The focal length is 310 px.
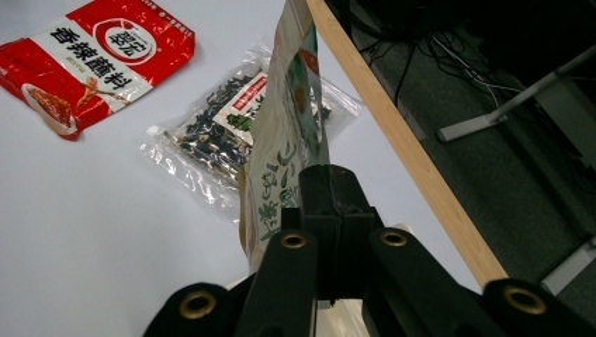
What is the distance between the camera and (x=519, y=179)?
1548 millimetres

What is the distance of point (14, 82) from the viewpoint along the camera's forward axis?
13.26 inches

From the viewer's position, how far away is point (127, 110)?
37.8 cm

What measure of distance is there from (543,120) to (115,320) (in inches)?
88.65

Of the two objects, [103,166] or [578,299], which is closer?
[103,166]

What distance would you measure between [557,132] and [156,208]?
219.9 centimetres

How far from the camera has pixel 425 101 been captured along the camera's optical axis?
5.167 feet

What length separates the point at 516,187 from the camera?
4.984ft

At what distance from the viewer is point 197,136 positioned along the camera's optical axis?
36.5 centimetres

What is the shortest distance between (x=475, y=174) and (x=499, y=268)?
3.765 ft

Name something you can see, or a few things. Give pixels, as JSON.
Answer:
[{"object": "packet", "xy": [281, 160]}]

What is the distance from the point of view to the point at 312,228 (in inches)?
3.04

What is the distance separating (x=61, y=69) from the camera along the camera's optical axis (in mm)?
361

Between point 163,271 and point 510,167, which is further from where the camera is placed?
point 510,167

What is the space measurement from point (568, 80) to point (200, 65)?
158.8 cm

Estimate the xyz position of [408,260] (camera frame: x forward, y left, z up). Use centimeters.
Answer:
(6.3, -2.3, -1.9)

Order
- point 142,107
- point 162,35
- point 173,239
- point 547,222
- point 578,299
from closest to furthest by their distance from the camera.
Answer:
1. point 173,239
2. point 142,107
3. point 162,35
4. point 578,299
5. point 547,222

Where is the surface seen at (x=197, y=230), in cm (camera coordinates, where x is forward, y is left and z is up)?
(34.4, 11.3, -7.1)
